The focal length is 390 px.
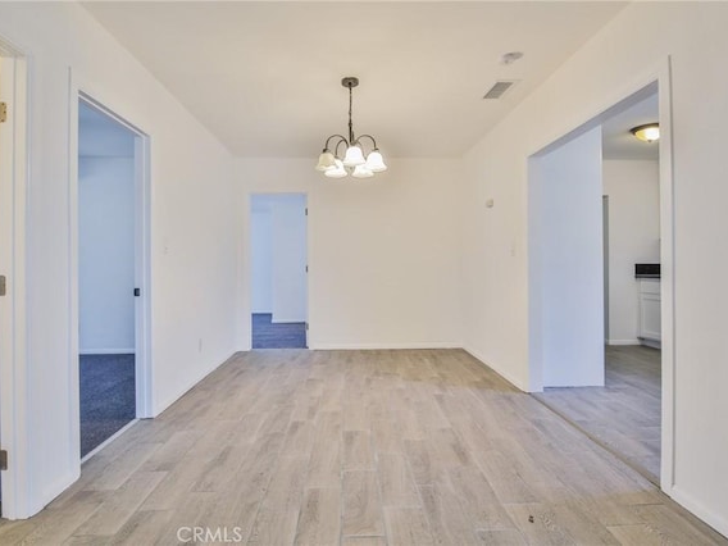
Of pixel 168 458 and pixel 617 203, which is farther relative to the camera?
pixel 617 203

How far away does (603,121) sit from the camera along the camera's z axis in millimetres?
2551

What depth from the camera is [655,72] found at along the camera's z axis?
1.97 m

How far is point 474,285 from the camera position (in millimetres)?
4854

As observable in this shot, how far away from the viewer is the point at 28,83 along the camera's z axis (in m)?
1.74

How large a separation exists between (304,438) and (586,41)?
3.12 m

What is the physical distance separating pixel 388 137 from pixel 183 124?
2.11 meters

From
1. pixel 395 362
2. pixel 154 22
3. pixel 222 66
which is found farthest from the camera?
pixel 395 362

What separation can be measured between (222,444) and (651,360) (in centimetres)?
471

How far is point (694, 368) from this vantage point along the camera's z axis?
1.78m

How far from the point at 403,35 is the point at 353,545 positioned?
2.69m

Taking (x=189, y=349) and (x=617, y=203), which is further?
(x=617, y=203)

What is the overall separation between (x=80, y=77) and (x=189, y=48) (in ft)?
2.31

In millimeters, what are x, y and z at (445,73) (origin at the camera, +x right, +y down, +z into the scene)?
(602, -1476, 2909)

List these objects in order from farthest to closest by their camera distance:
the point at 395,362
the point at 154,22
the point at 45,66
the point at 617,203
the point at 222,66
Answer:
the point at 617,203 → the point at 395,362 → the point at 222,66 → the point at 154,22 → the point at 45,66

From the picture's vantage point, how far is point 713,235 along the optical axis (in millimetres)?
1681

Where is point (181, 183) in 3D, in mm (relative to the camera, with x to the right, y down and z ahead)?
(-1617, -787, 3449)

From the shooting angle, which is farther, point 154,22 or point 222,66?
point 222,66

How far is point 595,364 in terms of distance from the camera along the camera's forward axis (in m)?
3.66

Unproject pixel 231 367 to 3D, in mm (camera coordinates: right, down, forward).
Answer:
(-1479, 1050, 4348)

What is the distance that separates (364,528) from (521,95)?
3.36 meters

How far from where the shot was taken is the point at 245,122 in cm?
388

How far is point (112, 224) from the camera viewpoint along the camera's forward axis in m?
5.05
